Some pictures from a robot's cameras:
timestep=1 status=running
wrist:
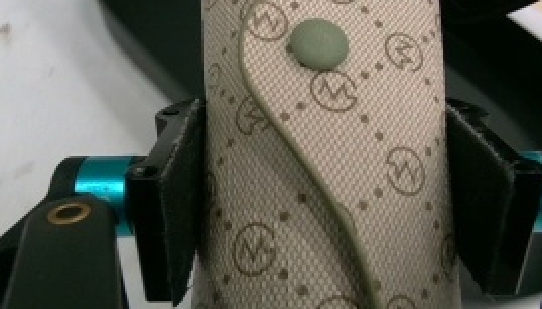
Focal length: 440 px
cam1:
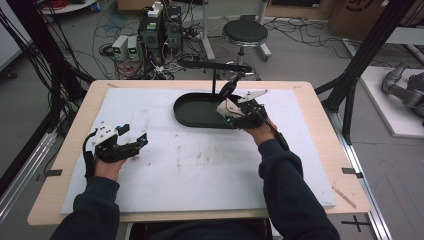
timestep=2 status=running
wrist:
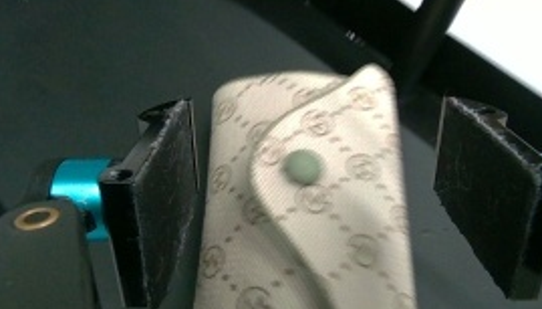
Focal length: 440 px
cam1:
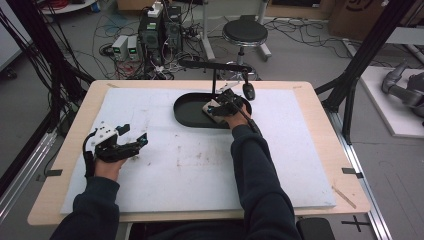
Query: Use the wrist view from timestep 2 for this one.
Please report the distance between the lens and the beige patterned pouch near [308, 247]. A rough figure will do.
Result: 103 mm
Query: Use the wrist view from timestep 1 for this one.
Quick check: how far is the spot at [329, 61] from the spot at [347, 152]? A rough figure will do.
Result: 19 mm
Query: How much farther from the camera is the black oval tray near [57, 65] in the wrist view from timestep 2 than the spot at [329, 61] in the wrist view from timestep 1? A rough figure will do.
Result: 77 mm
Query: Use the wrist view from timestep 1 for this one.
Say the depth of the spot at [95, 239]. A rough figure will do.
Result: 66 mm
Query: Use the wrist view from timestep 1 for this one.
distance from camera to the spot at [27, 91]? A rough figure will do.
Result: 215 mm
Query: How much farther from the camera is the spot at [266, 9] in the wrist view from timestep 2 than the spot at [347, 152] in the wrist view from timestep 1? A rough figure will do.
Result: 100 mm
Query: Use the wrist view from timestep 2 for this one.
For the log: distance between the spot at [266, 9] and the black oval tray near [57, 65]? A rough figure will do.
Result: 85 mm
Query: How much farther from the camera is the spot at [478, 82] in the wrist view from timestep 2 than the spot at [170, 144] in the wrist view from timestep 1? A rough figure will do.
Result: 66 mm
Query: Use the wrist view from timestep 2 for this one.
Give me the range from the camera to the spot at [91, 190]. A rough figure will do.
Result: 78 mm
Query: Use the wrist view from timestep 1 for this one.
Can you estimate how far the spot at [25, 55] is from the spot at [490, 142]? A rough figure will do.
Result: 226 mm
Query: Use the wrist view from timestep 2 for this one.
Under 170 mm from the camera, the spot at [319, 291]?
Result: yes
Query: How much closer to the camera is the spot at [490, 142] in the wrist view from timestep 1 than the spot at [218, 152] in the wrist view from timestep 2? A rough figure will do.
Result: 43 mm
